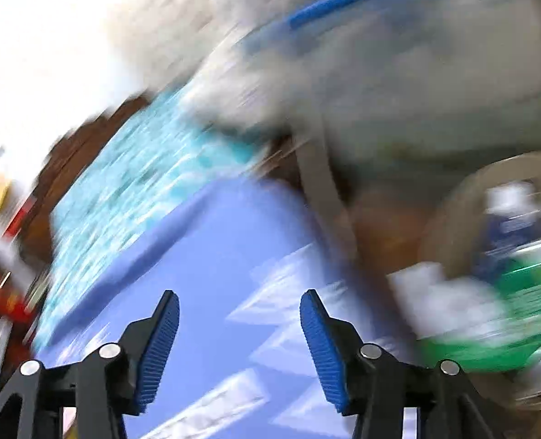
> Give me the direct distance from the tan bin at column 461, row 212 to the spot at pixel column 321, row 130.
0.338 m
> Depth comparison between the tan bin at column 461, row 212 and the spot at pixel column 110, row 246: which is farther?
the spot at pixel column 110, row 246
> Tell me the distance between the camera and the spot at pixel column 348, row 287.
0.211 m
